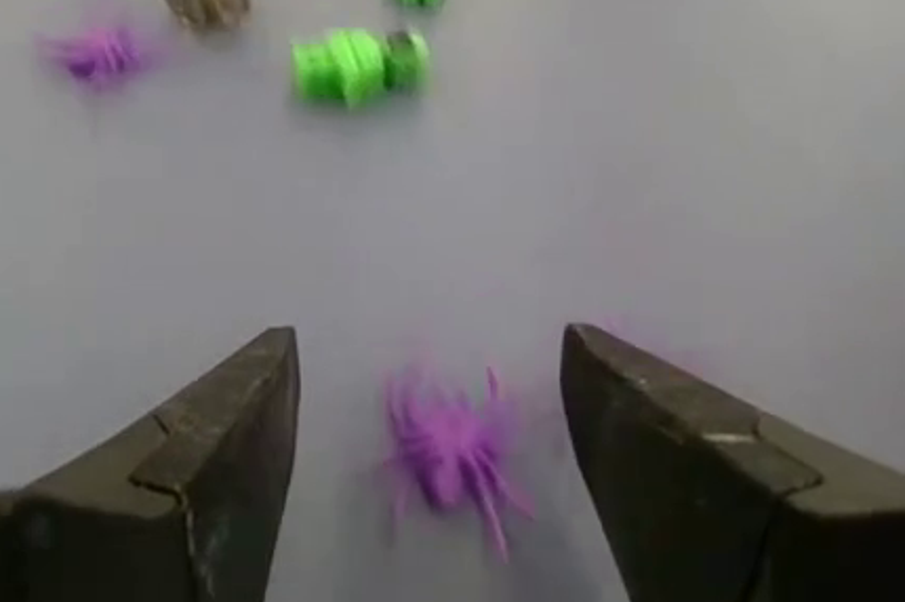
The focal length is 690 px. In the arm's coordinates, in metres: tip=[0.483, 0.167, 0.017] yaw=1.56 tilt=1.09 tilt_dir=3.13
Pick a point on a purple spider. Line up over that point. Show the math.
Purple spider: at (453, 449)
Going straight down, the gripper lands at: (419, 421)
Gap right in the picture ≈ 0.005 m
Gap up in the picture ≈ -0.005 m
Picture right, in the arm's axes = (cos(yaw), sin(yaw)) = (cos(1.56), sin(1.56)) = (0.011, 1.000)
Picture up, in the arm's axes = (-sin(yaw), cos(yaw)) = (-1.000, 0.011)
Move = gap right · picture right + gap up · picture up = 0.005 · (0.011, 1.000) + (-0.005) · (-1.000, 0.011) = (0.005, 0.005) m
New position = tip + move = (0.483, 0.167) + (0.005, 0.005) = (0.488, 0.172) m
Length of the move = √(0.005² + 0.005²) = 0.007 m
Lined up before the move (within 0.02 m)? 0.007 < 0.02, so yes
